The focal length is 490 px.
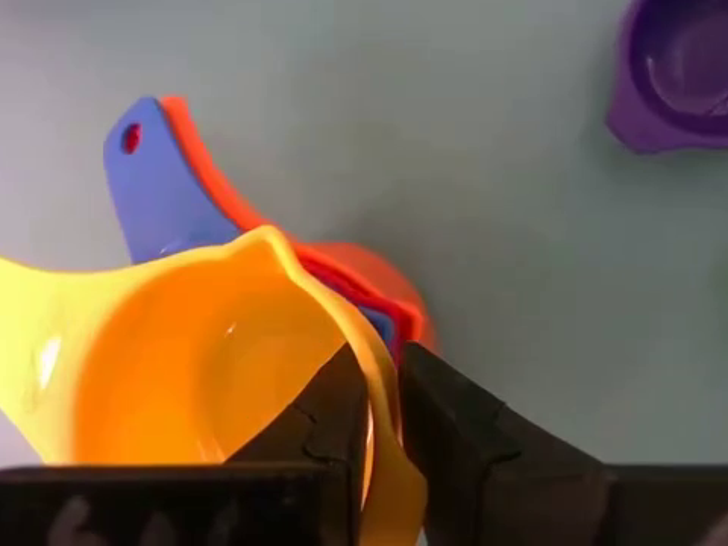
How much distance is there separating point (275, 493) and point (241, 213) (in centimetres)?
12.0

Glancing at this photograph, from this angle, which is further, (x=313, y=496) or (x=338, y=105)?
(x=338, y=105)

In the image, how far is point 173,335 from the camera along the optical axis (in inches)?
4.82

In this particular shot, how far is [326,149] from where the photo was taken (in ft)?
0.612

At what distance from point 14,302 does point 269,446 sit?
10.6 centimetres

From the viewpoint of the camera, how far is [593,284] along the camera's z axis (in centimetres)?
17.0

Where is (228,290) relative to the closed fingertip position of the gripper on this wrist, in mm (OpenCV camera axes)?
(-38, -16, 10)

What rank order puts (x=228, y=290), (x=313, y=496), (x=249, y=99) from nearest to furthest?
(x=313, y=496)
(x=228, y=290)
(x=249, y=99)

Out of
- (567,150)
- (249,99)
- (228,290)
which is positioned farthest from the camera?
(249,99)

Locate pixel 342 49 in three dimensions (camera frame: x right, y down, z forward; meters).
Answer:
(-0.008, -0.081, 0.179)

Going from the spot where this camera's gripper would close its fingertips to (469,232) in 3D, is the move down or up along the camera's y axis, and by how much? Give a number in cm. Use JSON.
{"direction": "up", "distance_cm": 3.4}

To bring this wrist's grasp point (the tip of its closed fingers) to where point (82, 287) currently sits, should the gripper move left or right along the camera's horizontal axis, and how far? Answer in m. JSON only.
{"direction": "left", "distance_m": 0.072}

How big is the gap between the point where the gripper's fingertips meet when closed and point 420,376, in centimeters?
2.5

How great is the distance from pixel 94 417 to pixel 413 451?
7.7 centimetres

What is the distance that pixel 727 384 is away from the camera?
0.164 m

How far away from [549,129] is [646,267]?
0.055 meters

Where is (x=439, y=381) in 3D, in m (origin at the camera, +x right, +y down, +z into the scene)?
(0.013, 0.018, 0.084)

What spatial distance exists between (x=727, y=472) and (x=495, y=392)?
0.153m

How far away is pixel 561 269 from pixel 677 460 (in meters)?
0.077

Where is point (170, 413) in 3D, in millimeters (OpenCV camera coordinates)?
(-51, 37, 126)

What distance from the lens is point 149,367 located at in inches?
4.77

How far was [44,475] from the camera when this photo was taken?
0.111 ft

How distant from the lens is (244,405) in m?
0.133

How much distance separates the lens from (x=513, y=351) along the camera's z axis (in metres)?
0.181

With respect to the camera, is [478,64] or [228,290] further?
[478,64]

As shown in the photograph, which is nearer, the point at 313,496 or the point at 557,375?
the point at 313,496

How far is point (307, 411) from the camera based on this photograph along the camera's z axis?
0.235 feet
